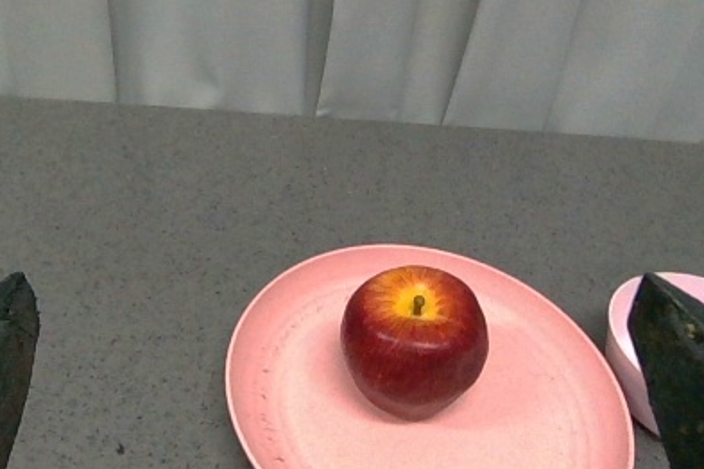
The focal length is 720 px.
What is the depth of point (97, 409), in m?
0.409
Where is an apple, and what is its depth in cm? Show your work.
Location: (414, 333)
Opposite edges: (360, 390), (465, 285)
Size in pixels = sqrt((465 - 360)^2 + (390 - 285)^2) = 148 px
Physical size: about 8.1 cm
Distance from the camera = focal length * physical size / size in pixels = 720 * 8.1 / 148 = 39.4 cm
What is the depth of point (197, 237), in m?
0.544
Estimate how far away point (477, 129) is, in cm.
70.6
